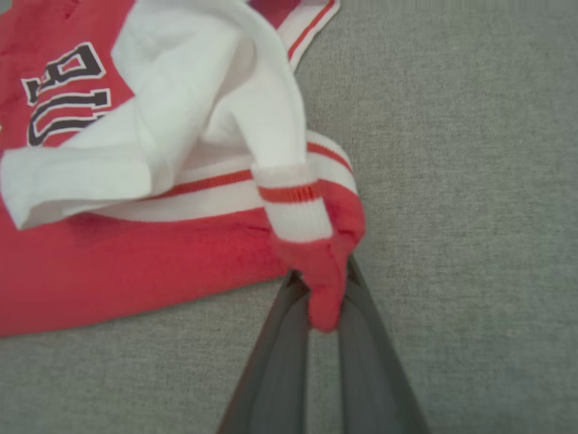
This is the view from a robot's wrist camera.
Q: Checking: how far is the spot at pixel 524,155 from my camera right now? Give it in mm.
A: 108 millimetres
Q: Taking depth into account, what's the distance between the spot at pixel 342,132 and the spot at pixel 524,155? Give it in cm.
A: 7.3 centimetres
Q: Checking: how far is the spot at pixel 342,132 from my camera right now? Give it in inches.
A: 5.1 inches
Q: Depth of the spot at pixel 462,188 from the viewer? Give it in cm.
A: 11.0 centimetres
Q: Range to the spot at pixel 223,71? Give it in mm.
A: 95 millimetres
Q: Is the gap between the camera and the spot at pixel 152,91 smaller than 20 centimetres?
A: Yes
